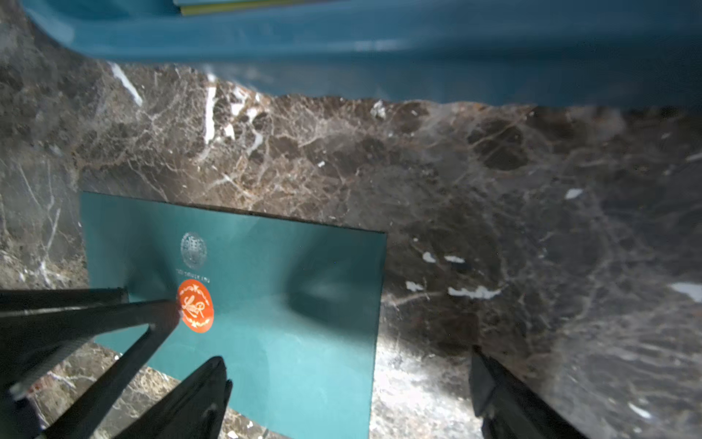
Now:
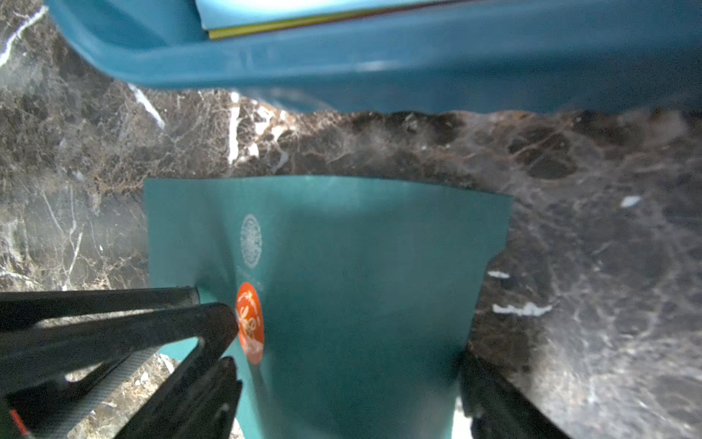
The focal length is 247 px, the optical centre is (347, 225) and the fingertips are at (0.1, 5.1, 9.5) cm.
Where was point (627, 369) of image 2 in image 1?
[562, 349]
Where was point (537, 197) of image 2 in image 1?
[491, 187]
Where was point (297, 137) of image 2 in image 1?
[271, 119]
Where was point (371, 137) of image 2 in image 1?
[342, 122]
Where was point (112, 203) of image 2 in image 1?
[90, 179]
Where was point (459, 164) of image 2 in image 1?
[422, 152]
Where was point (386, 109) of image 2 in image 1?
[355, 95]
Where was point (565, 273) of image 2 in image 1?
[513, 260]
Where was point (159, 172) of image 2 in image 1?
[136, 149]
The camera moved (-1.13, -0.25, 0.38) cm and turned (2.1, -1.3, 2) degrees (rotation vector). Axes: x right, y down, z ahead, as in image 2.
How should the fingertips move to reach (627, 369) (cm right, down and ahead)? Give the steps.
In image 1: (562, 349)
Lens distortion: small
With the camera's turn undone = (562, 349) rotated by (-2.1, 1.3, -2) degrees = (581, 355)
Shift in x = 581 - 627 = -46 px
Pixels from centre = 581 - 347 = 234 px
Depth = (focal length * move right - pixels from centre * move ahead) / shift = (247 * (-1.13) - 234 * 0.38) / (-46) = (-279.11 - 88.92) / (-46) = -368.03 / (-46) = 8.0 cm
Right of the camera ~ 9.1 cm
Down from the camera ~ 4.4 cm
From the fingertips = (right, down, depth) - fingertips = (9.1, 4.4, 8.0) - (0.1, 5.1, 9.5) = (9.0, -0.7, -1.5) cm
If I closed now, would that point be between the fingertips? no
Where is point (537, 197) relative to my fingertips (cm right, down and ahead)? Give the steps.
In image 1: (491, 187)
Lens distortion: small
With the camera's turn undone = (491, 187) rotated by (-2.1, 1.3, -2) degrees = (497, 191)
Shift in x = 497 - 537 = -40 px
Pixels from centre = 497 - 347 = 150 px
Depth = (focal length * move right - pixels from centre * move ahead) / shift = (247 * (-1.13) - 150 * 0.38) / (-40) = (-279.11 - 57) / (-40) = -336.11 / (-40) = 8.4 cm
Right of the camera = (x - centre x) * depth / focal length = (537 - 347) * 8.4 / 247 = 6.5 cm
Down from the camera = (y - centre y) * depth / focal length = (197 - 225) * 8.4 / 247 = -1.0 cm
From the fingertips = (right, down, depth) - fingertips = (6.5, -1.0, 8.4) - (0.1, 5.1, 9.5) = (6.4, -6.1, -1.1) cm
If I closed now, would that point be between the fingertips? no
